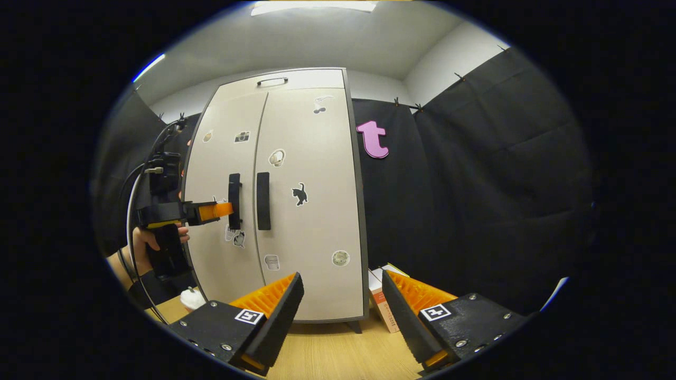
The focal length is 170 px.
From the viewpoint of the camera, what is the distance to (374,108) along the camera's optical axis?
0.966 metres

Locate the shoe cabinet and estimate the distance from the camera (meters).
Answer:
(317, 85), 0.466 meters

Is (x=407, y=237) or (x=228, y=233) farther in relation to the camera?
(x=407, y=237)

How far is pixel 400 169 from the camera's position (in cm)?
89.0

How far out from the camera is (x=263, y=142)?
0.409 m

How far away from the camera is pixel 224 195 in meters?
0.380

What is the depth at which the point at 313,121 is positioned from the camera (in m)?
0.436

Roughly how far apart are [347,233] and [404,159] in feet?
2.301

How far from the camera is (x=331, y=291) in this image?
369mm

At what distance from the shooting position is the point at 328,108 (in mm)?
448

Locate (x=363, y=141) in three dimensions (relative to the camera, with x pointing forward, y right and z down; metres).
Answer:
(0.909, 0.137, -0.338)

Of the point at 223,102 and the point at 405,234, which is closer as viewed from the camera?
the point at 223,102

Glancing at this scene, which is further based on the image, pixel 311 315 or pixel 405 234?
pixel 405 234

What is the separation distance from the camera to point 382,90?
1.430 m

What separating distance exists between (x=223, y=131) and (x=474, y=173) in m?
1.033

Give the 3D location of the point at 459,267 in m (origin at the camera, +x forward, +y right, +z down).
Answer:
(0.616, 0.612, 0.422)

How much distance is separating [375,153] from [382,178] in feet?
0.550

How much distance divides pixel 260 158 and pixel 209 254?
1.150 ft
